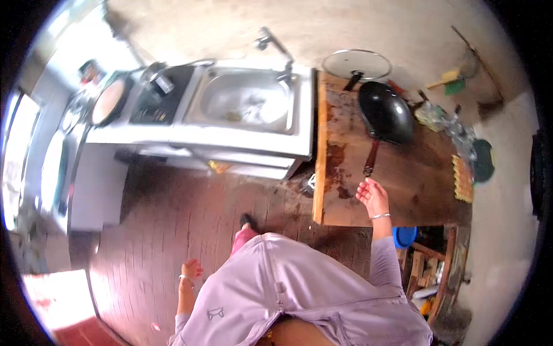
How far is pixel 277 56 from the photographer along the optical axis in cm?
70.8

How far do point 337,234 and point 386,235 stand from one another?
3.324 ft

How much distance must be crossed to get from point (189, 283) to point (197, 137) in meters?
0.560

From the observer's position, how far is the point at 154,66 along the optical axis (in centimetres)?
61.0

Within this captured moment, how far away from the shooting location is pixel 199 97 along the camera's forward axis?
2.382 ft

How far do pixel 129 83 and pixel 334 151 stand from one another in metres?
1.182

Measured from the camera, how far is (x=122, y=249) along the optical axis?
1.206m

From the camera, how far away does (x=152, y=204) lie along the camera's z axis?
1288mm

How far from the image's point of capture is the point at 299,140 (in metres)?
0.698

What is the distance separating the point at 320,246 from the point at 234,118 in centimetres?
114.7

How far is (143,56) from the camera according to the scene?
2.092 ft

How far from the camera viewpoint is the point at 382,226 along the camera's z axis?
37.9 centimetres

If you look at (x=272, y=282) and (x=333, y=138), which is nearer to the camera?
(x=272, y=282)

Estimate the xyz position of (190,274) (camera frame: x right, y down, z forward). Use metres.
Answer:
(-0.273, 0.319, 0.463)

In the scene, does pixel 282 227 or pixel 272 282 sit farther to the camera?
pixel 282 227

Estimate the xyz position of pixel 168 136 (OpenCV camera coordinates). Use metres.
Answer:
(-0.483, -0.179, 0.688)

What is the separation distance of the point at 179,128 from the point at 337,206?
74.9cm

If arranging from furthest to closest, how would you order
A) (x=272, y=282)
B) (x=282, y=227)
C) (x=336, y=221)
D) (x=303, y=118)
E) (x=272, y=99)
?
(x=282, y=227) > (x=272, y=99) > (x=303, y=118) > (x=336, y=221) > (x=272, y=282)

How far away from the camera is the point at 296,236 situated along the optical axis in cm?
131.2

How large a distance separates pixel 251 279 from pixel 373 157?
0.548m

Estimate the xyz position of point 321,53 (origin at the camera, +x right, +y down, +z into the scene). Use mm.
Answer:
(237, -619, 721)

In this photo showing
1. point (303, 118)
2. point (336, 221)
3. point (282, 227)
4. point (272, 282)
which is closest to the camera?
point (272, 282)

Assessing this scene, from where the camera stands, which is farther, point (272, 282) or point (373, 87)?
point (373, 87)
